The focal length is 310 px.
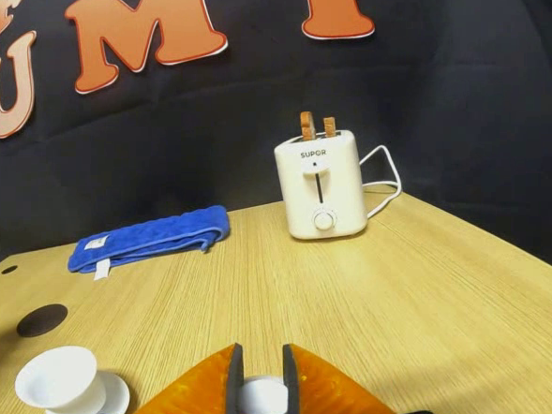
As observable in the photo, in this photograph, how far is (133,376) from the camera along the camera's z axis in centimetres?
20.8

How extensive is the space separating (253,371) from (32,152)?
2.563ft

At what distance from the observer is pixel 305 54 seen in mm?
552

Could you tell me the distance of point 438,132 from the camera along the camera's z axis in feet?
1.93

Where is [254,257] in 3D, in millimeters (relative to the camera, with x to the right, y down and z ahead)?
(-32, 85, 445)

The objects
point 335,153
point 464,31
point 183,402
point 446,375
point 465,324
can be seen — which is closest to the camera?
point 183,402

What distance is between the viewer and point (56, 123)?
22.16 inches

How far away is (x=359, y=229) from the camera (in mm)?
438

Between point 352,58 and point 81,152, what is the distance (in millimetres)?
666

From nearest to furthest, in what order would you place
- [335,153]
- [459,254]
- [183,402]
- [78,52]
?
1. [183,402]
2. [459,254]
3. [335,153]
4. [78,52]

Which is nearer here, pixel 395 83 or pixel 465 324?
pixel 465 324

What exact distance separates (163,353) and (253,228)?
0.36 metres

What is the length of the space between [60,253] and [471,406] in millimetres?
865

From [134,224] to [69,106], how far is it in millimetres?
379

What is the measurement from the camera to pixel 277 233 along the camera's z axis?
522mm

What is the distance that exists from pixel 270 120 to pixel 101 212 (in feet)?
1.59

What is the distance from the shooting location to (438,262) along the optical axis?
31.1 cm

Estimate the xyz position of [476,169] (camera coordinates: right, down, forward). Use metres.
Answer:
(0.449, -0.099, 0.559)

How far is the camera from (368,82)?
0.58 metres

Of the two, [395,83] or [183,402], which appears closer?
[183,402]

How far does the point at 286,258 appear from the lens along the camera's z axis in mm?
416

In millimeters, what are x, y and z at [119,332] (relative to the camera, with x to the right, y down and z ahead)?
(-178, 164, 283)
